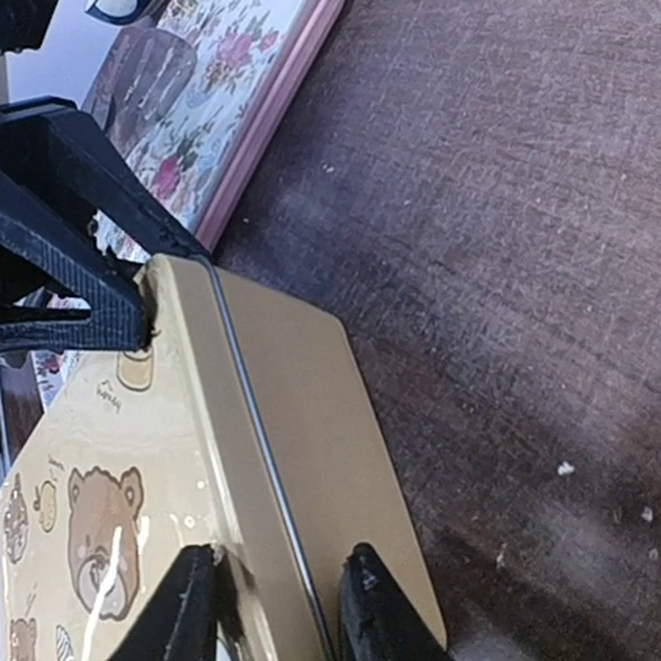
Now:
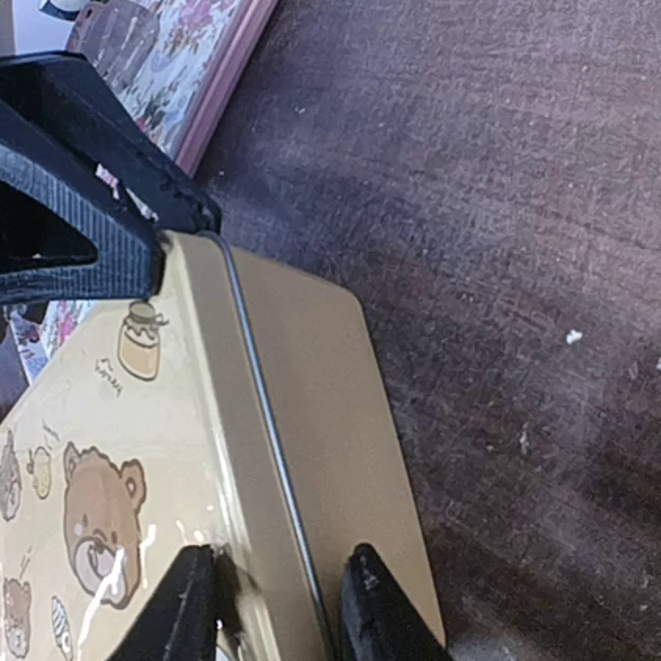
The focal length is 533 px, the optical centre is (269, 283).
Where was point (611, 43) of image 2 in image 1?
[656, 152]
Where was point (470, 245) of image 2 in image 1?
[479, 352]
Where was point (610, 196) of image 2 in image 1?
[627, 328]
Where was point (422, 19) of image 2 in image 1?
[461, 89]
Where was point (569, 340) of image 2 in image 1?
[560, 471]
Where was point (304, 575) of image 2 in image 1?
moved
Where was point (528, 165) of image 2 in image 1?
[549, 277]
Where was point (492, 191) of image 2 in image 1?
[509, 299]
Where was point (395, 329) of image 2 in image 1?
[394, 424]
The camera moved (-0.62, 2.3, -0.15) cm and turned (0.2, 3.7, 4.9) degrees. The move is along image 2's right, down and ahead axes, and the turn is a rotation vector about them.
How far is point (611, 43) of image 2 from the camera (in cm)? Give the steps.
Same point in image 1: (656, 152)
Lens distortion: too large to triangulate
Depth by eye ≈ 10.5 cm
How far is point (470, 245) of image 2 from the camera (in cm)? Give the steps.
Same point in image 1: (479, 352)
Lens distortion: too large to triangulate
Depth by eye ≈ 12.8 cm
